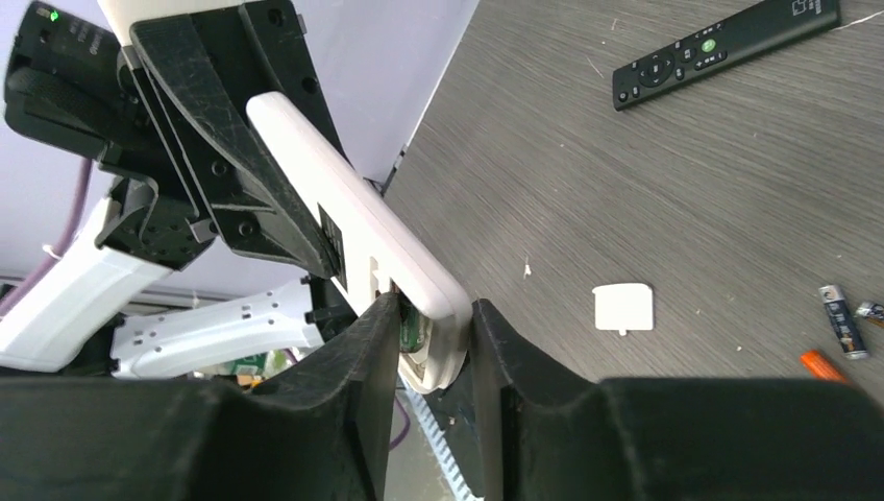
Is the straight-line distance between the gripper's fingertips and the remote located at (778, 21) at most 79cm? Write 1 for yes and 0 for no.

1

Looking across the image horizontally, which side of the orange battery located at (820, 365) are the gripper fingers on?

left

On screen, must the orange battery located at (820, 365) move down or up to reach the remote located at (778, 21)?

up

